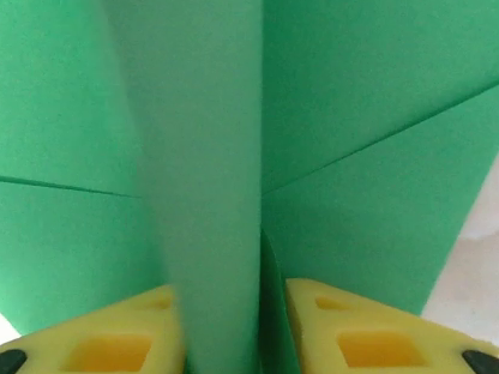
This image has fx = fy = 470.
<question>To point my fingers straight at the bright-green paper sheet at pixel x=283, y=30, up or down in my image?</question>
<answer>up</answer>
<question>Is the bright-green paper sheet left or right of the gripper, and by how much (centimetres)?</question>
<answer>0.7 right</answer>
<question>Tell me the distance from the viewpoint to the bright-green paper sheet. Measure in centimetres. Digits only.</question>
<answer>8.5</answer>
